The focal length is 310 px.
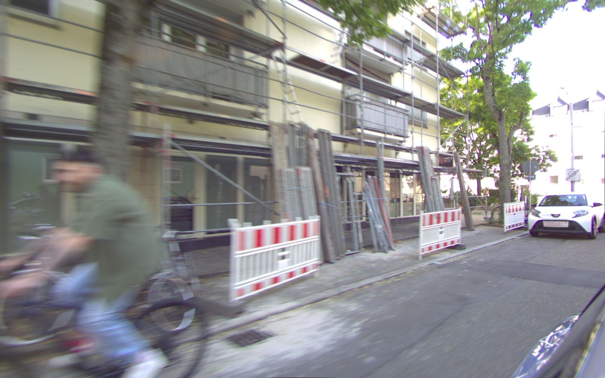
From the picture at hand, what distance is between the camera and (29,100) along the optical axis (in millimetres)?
5559

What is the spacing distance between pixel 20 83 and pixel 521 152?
26782 mm

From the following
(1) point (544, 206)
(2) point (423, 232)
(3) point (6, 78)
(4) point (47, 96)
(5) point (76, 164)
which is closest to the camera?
(5) point (76, 164)

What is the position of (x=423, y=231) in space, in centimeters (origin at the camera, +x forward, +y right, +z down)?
(719, 286, 103)

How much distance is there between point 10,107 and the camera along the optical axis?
541 cm

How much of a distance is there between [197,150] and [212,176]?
0.73 metres

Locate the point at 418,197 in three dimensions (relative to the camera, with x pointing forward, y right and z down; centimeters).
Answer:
(1437, 553, 56)

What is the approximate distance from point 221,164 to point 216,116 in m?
1.44

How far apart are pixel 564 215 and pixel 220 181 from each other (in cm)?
1085

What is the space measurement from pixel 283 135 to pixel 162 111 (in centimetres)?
259

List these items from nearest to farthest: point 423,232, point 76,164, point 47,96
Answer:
point 76,164 < point 47,96 < point 423,232

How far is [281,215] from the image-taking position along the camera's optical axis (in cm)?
635

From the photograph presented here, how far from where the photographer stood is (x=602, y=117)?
126 feet

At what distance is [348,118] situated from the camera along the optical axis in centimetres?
1064

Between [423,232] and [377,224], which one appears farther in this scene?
[377,224]

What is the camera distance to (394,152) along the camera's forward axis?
42.7 feet

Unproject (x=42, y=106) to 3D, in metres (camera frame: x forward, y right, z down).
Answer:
(5.70, -4.67, -1.38)

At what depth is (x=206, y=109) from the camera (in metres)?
6.50

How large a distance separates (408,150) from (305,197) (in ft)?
25.6

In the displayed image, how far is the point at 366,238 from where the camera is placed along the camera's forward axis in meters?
9.40

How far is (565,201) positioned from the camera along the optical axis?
10733 millimetres

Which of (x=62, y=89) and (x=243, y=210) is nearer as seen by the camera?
(x=62, y=89)

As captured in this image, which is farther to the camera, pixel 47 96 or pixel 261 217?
pixel 261 217
